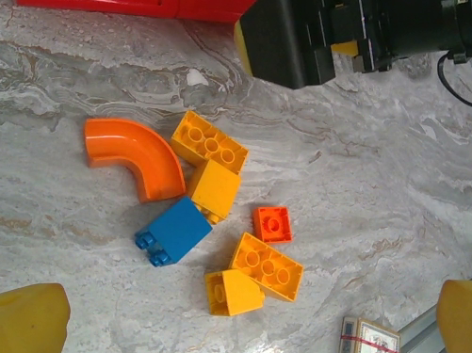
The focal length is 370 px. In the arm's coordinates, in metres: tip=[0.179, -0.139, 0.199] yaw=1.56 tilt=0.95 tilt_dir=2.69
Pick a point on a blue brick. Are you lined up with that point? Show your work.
Blue brick: pixel (169, 238)
Going straight down, the gripper lands at: (103, 308)
Offset right in the image ~ 0.032 m
Offset up in the image ~ 0.045 m
Image right, in the arm's axes = (cos(yaw), sin(yaw)) = (cos(1.56), sin(1.56)) = (0.011, 1.000)
Image up, in the arm's axes = (-sin(yaw), cos(yaw)) = (-1.000, 0.011)
Move = offset right * image right + offset up * image up = 0.032 * (0.011, 1.000) + 0.045 * (-1.000, 0.011) = (-0.045, 0.032) m
Goal = tip + move = (0.179, -0.139) + (-0.045, 0.032) = (0.134, -0.107) m
Distance to move = sqrt((-0.045)**2 + 0.032**2) = 0.055 m
Lined up (within 0.02 m)? 0.055 >= 0.02, so no
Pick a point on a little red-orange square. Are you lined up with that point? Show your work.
Little red-orange square: pixel (271, 220)
Going straight down, the gripper lands at: (103, 308)
Offset right in the image ~ 0.131 m
Offset up in the image ~ 0.074 m
Image right, in the arm's axes = (cos(yaw), sin(yaw)) = (cos(1.56), sin(1.56)) = (0.011, 1.000)
Image up, in the arm's axes = (-sin(yaw), cos(yaw)) = (-1.000, 0.011)
Move = offset right * image right + offset up * image up = 0.131 * (0.011, 1.000) + 0.074 * (-1.000, 0.011) = (-0.073, 0.132) m
Goal = tip + move = (0.179, -0.139) + (-0.073, 0.132) = (0.106, -0.007) m
Distance to move = sqrt((-0.073)**2 + 0.132**2) = 0.151 m
Lined up (within 0.02 m)? 0.151 >= 0.02, so no
